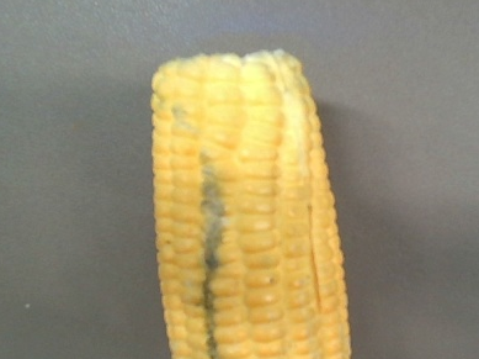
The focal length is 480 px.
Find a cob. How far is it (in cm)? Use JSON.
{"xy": [248, 235], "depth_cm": 11.4}
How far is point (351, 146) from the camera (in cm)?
16.1
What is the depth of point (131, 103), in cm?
15.7
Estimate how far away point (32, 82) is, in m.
0.155
